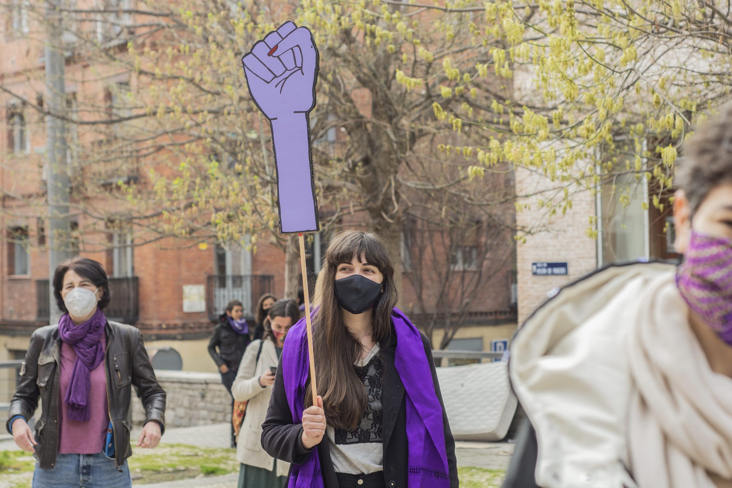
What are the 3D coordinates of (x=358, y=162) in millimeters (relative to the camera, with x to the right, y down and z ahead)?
(-99, -1059, 10391)

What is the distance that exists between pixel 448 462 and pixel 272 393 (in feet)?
2.75

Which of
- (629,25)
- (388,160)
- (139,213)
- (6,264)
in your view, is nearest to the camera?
(629,25)

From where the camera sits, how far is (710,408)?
4.67 ft

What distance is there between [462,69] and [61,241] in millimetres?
6034

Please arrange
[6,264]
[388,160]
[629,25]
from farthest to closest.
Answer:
[6,264]
[388,160]
[629,25]

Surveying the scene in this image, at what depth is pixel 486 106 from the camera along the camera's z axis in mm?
10195

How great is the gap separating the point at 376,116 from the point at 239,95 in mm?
1773

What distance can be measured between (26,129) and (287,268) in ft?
17.5

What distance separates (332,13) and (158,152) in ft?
32.7

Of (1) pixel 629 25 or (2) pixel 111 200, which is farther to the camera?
(2) pixel 111 200

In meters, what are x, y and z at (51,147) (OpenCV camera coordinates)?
(-4.55, -1.40, 11.52)

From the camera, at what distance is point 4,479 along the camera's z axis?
8695 millimetres

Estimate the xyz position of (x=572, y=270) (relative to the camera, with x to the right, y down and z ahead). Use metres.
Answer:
(3.57, 0.46, 13.79)

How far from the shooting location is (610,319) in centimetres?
155

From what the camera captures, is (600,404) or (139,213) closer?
(600,404)

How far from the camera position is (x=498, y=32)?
6.69 m

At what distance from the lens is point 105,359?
4.67m

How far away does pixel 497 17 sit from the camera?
28.9ft

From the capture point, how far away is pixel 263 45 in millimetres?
3635

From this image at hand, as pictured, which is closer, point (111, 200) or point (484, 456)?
point (484, 456)

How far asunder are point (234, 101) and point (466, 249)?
11.1 metres

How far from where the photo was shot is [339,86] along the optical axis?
10227 mm
